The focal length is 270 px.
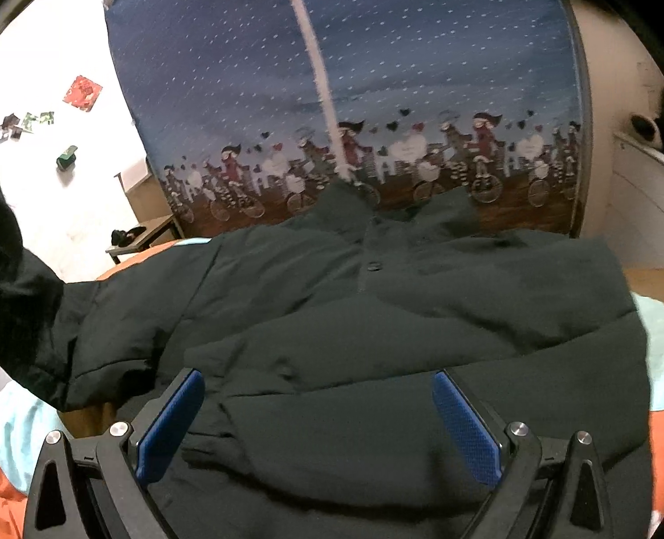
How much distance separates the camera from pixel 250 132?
0.70 metres

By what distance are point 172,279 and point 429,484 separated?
33.5 centimetres

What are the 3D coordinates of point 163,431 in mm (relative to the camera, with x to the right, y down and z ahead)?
(-54, 51, 63)

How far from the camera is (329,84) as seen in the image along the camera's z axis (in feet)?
1.89

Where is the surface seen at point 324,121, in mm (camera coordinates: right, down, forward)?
(-16, -386, 637)

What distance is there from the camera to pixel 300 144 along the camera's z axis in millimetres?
688

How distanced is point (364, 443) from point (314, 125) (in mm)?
707

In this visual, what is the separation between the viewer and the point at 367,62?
52.8 cm

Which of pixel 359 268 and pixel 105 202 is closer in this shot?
pixel 359 268

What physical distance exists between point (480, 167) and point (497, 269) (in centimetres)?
56.2

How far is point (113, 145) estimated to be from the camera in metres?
1.40

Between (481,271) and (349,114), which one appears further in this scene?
(349,114)

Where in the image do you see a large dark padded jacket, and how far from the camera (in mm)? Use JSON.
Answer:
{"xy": [366, 321], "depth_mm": 204}

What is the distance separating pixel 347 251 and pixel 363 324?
11.7 centimetres

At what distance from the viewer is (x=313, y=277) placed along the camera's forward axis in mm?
276

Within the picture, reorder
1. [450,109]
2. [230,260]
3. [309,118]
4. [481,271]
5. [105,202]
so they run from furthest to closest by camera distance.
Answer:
[105,202] → [309,118] → [450,109] → [230,260] → [481,271]

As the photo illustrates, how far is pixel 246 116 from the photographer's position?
66.8cm

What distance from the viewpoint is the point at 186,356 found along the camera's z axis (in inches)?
9.11
